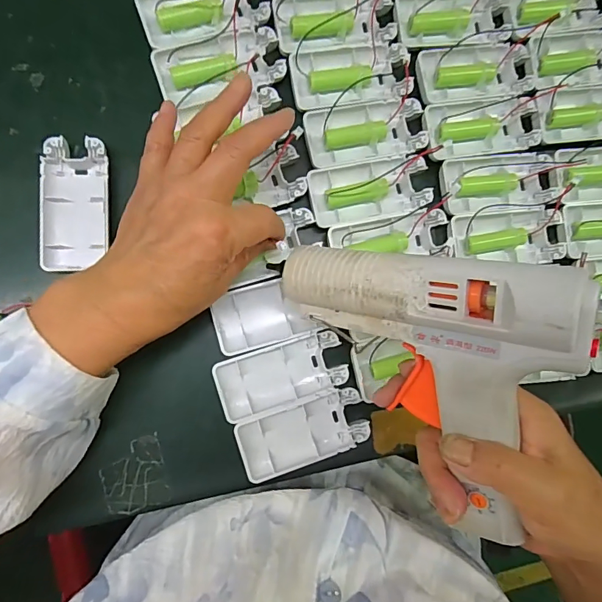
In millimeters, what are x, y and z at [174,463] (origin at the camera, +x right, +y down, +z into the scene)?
(-93, 119, 314)

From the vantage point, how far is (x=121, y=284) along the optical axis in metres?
0.246

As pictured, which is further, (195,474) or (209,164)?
(195,474)

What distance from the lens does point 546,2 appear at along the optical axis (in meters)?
0.352

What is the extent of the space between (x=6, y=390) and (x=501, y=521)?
0.282 metres

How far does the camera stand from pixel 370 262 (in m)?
0.247

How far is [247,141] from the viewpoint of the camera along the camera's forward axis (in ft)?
0.826

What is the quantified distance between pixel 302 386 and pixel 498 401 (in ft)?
0.463

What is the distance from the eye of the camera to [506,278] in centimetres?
20.1

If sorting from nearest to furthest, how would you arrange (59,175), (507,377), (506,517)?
(507,377) → (506,517) → (59,175)

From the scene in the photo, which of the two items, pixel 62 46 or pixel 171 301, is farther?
pixel 62 46

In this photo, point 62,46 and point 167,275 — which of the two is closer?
point 167,275

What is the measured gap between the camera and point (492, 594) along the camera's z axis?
24.0 centimetres

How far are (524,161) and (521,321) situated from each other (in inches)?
8.11

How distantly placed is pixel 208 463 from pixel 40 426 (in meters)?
0.119

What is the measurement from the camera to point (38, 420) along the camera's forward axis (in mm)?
237

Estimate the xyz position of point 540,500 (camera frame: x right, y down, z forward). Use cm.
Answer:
(12.0, 9.9, 21.4)

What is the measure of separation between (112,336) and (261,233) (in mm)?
106

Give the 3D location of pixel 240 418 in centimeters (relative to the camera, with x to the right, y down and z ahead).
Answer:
(-4.4, 8.5, 31.2)

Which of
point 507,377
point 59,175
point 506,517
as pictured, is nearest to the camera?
point 507,377

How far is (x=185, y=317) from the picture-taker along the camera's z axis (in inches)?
10.44

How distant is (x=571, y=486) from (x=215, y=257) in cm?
22.2

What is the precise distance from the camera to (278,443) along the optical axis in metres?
0.321
